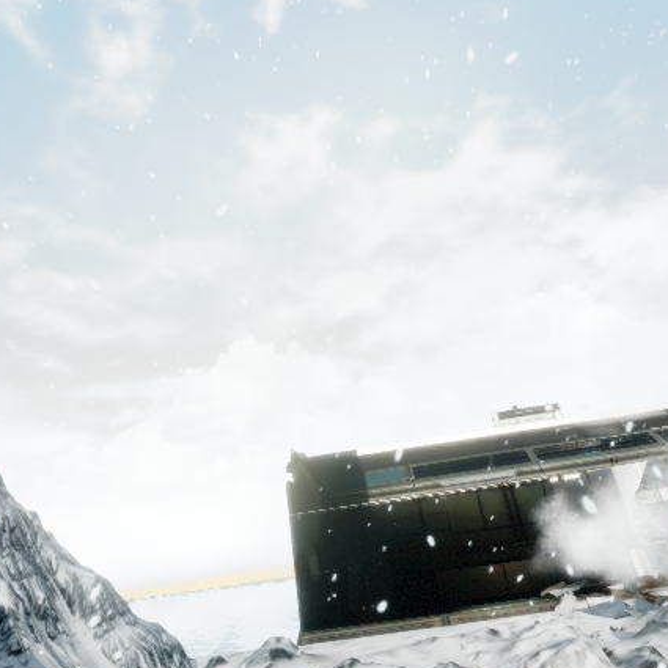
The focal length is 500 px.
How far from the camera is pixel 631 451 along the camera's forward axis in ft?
49.6

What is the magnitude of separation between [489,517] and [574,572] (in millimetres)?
2284

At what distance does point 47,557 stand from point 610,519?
13.2 m

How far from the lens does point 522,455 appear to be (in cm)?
2002

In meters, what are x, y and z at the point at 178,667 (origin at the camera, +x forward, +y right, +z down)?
(10.46, -3.12, 6.55)

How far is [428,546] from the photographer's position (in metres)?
14.1

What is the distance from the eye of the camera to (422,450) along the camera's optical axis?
17.5 meters

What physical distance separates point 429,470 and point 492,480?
212 inches

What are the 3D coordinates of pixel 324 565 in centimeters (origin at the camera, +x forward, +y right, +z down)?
(1407, -31, 612)

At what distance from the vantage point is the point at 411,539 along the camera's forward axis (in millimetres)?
14147

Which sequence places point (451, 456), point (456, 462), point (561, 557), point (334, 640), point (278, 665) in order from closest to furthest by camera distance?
point (278, 665)
point (334, 640)
point (561, 557)
point (451, 456)
point (456, 462)

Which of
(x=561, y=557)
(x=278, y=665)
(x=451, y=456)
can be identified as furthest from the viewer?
(x=451, y=456)

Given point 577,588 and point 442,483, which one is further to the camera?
point 442,483

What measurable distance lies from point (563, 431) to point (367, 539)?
304 inches

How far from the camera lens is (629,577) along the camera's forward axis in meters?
13.1

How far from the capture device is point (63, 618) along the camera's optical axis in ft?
29.9

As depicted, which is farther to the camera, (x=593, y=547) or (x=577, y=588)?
(x=593, y=547)

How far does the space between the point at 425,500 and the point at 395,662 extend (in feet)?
15.1

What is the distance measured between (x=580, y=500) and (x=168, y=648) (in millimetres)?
10821

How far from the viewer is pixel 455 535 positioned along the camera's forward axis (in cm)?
1412

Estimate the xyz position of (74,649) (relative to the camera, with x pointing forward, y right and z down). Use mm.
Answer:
(8745, -4382, 5270)

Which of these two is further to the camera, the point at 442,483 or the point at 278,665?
the point at 442,483

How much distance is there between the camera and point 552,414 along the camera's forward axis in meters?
20.7
